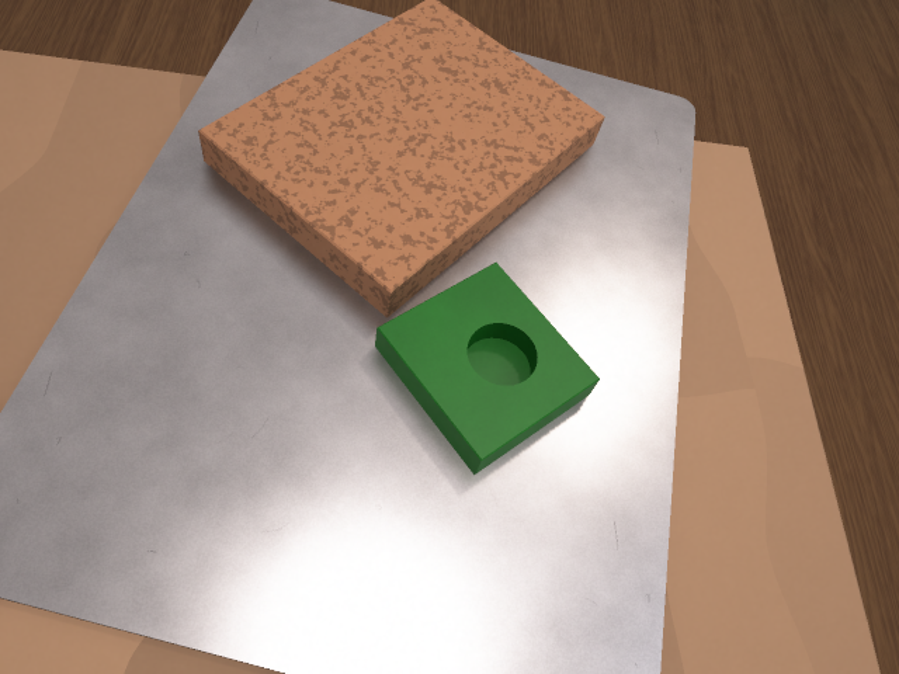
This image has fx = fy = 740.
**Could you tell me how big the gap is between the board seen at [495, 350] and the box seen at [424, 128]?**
About 8 mm

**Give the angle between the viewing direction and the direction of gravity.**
About 32°

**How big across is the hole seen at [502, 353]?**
About 29 mm

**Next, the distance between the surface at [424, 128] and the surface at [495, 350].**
About 115 mm

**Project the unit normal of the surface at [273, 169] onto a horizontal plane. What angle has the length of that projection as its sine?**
About 0°

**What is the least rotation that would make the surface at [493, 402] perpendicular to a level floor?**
About 90°

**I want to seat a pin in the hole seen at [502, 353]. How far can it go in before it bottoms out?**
About 12 mm

